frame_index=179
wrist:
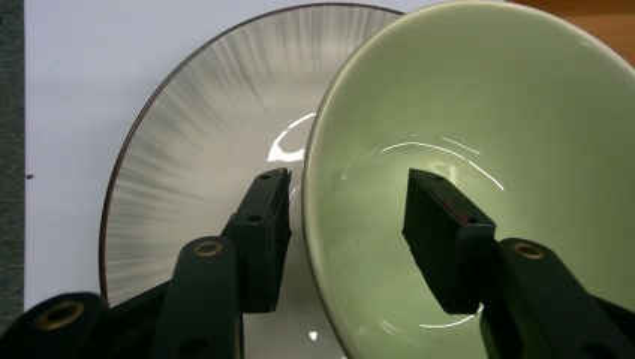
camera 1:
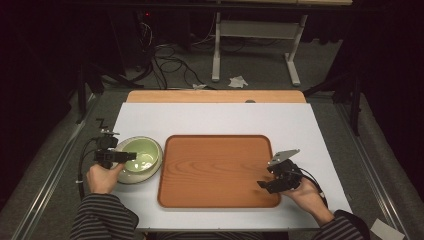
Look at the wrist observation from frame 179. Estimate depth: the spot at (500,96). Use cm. 12.0
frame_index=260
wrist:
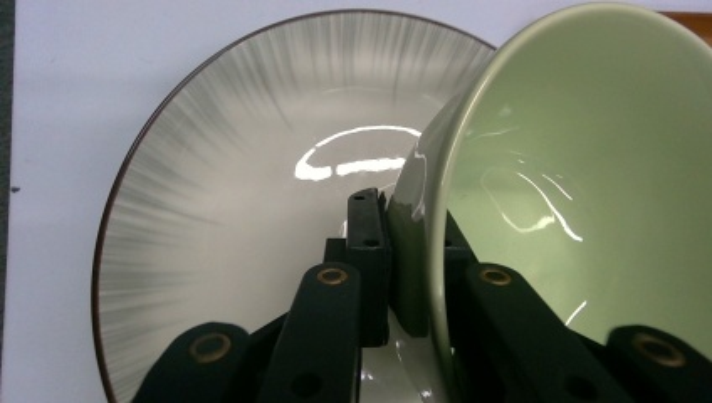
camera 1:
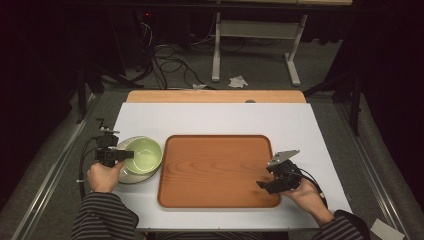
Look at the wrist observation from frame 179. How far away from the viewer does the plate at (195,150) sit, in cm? 12.5
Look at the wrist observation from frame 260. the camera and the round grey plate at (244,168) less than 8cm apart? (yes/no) No.
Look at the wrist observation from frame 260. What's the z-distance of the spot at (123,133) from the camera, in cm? 13.5
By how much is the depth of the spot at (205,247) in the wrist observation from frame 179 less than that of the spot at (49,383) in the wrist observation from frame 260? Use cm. 4.7
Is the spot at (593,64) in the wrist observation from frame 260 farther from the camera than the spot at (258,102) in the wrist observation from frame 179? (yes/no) No.
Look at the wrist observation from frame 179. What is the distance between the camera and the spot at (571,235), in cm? 12.1
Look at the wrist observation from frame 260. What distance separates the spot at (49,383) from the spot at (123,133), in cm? 8.6
